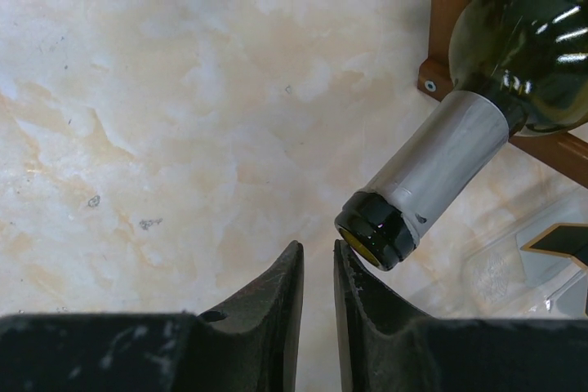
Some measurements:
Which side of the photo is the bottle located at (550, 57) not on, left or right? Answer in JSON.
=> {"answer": "left"}
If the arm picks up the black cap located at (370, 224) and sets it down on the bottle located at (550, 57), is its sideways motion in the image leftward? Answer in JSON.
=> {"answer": "no"}
